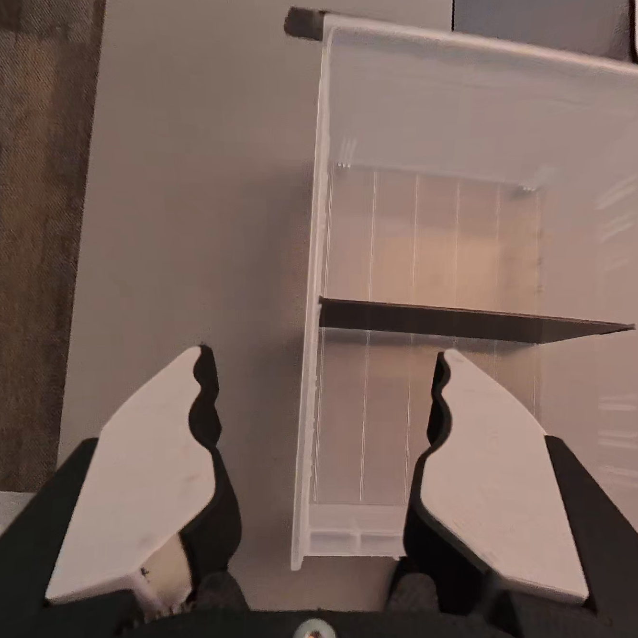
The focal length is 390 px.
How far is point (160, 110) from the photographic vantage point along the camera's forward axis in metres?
0.319

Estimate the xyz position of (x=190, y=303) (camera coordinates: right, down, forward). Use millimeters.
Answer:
(-93, -8, 289)

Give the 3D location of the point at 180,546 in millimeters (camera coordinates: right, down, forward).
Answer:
(-24, 39, 61)

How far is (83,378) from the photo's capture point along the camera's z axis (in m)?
0.270

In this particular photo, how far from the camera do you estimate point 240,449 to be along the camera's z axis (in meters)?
0.269

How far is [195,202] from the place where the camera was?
306 mm

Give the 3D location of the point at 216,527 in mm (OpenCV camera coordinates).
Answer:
(-19, 39, 66)

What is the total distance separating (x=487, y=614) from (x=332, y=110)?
28.8 centimetres

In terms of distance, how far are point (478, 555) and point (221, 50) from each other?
0.380 meters

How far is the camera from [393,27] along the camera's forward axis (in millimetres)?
228

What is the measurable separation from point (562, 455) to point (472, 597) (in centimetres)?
3.8

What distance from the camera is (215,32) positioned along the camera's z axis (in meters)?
0.337

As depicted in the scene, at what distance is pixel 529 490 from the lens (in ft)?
0.229

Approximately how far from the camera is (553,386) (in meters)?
0.296

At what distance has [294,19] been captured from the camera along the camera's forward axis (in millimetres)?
345

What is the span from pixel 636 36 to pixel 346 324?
0.372 metres
